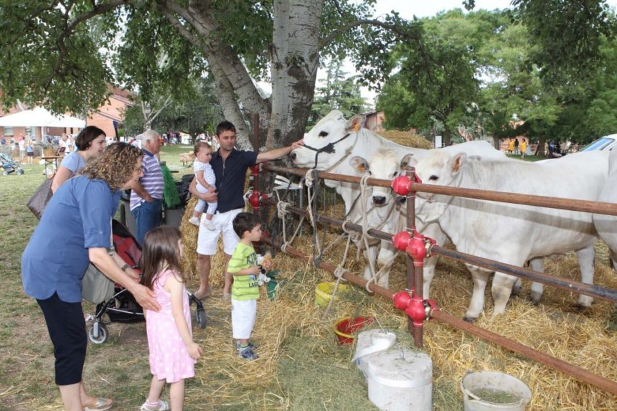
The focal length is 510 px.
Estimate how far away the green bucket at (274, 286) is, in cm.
549.4
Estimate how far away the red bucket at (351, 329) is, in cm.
417.6
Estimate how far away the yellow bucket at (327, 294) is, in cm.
498.4
